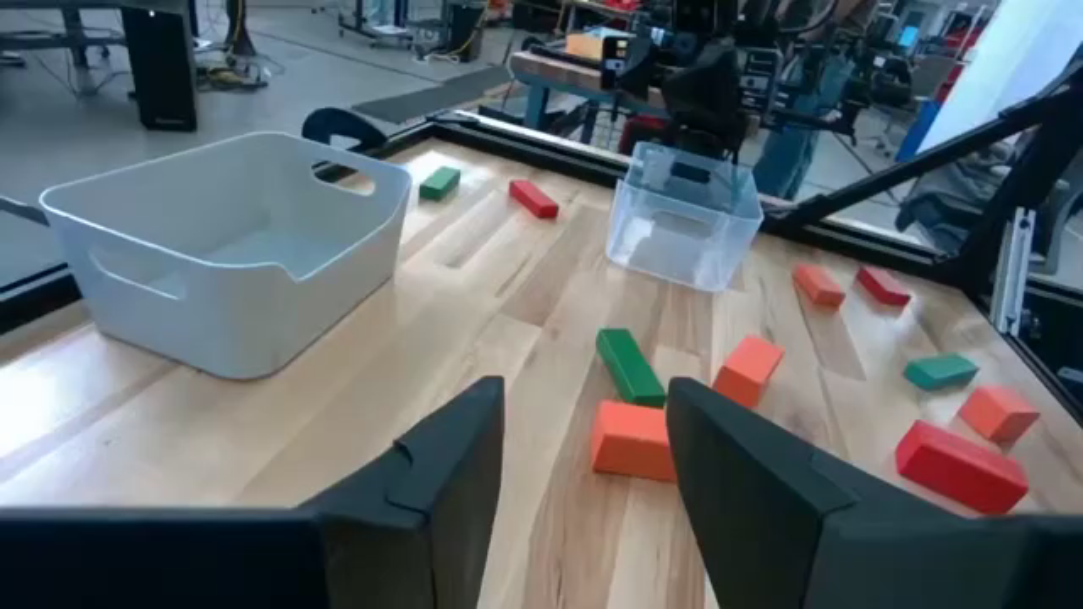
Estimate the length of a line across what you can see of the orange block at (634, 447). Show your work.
Real size ≈ 3.9 cm
Edges: (631, 474), (641, 406)
Size in the image = sqrt((641 - 631)^2 + (474 - 406)^2) = 69 px
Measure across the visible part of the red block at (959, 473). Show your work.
Real size ≈ 3.7 cm
Edges: (949, 496), (973, 444)
Size in the image = sqrt((973 - 949)^2 + (496 - 444)^2) = 57 px
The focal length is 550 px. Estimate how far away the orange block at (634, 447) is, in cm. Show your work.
Depth = focal length * real size / size in the image = 550 * 3.9 / 69 = 31.1 cm
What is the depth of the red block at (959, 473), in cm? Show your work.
Depth = focal length * real size / size in the image = 550 * 3.7 / 57 = 35.7 cm
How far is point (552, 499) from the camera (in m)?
0.289
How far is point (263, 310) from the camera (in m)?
0.292
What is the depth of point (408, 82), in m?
3.890
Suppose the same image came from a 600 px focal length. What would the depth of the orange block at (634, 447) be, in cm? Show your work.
Depth = focal length * real size / size in the image = 600 * 3.9 / 69 = 33.9 cm
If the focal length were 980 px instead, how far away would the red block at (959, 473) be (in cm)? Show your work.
Depth = focal length * real size / size in the image = 980 * 3.7 / 57 = 63.6 cm
